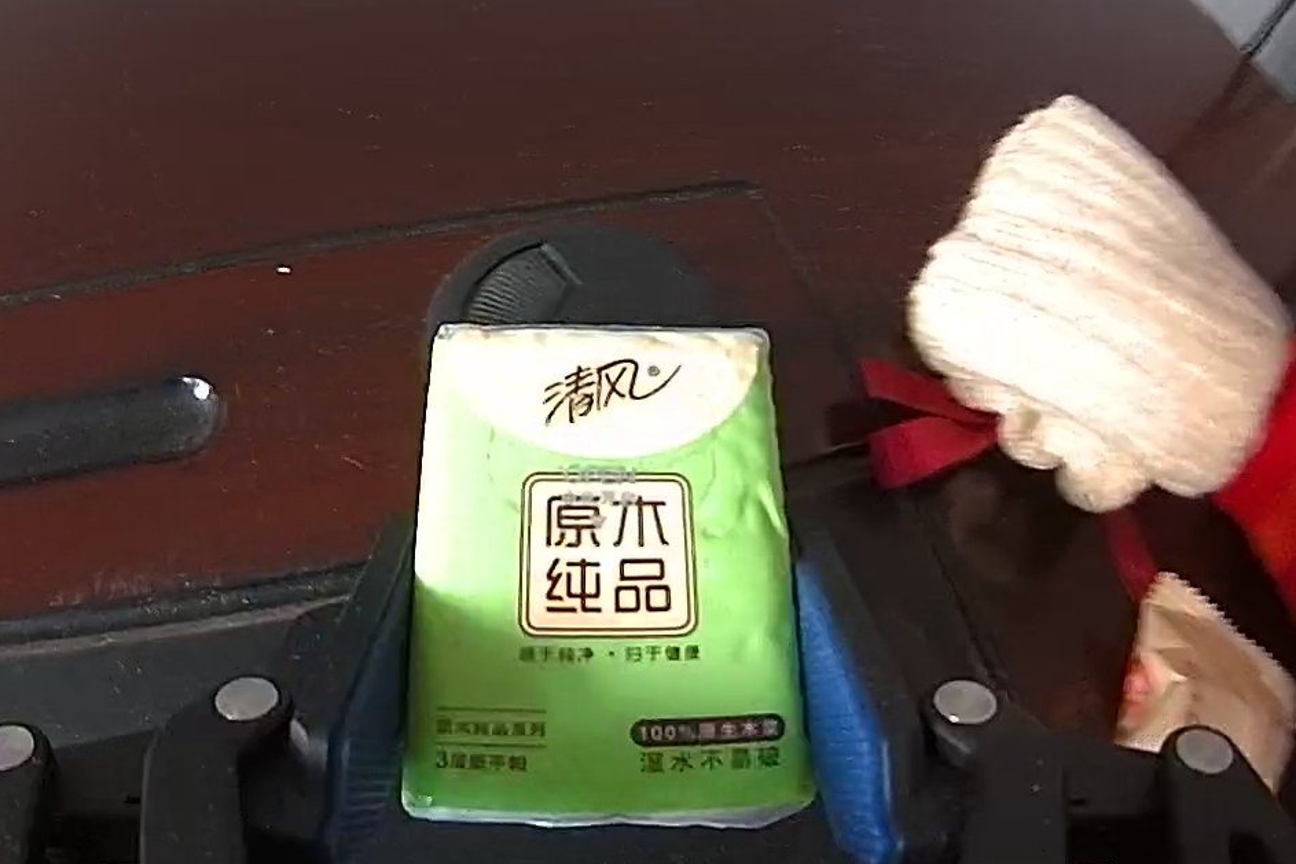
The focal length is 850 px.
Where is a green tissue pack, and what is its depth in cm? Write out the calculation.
Location: (606, 583)
Opposite edges: (416, 574), (791, 579)
Apparent size = √((791 - 416)² + (579 - 574)²) = 375 px
Physical size ≈ 4.6 cm
Depth = focal length × physical size / apparent size = 850 × 4.6 / 375 = 10.4 cm
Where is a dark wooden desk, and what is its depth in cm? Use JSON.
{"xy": [180, 85], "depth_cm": 20.6}
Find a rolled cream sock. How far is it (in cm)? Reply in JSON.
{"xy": [1094, 319], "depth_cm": 13.3}
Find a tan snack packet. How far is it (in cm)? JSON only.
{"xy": [1204, 672], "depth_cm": 11.5}
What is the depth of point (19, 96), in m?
0.197
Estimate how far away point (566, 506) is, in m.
0.102
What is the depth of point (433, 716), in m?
0.089
